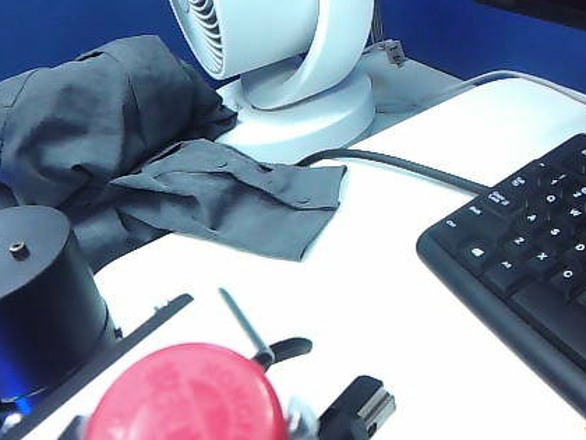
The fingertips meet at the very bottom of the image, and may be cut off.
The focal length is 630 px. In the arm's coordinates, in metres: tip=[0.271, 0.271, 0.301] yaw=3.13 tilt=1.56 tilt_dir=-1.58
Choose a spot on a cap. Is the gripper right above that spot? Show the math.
Cap: at (186, 426)
Spot straight below the gripper: (187, 428)
Gap right in the image ≈ 0.002 m
Gap up in the image ≈ -0.003 m
Image right, in the arm's axes = (cos(yaw), sin(yaw)) = (cos(3.13), sin(3.13)) = (-1.000, 0.012)
Image up, in the arm's axes = (-sin(yaw), cos(yaw)) = (-0.012, -1.000)
Move = gap right × image right + gap up × image up = 0.002 × (-1.000, 0.012) + (-0.003) × (-0.012, -1.000) = (-0.002, 0.003) m
Target = tip + move = (0.271, 0.271) + (-0.002, 0.003) = (0.269, 0.274) m
Distance to move = √((-0.002)² + 0.003²) = 0.004 m
Lined up (within 0.02 m)? 0.004 < 0.02, so yes
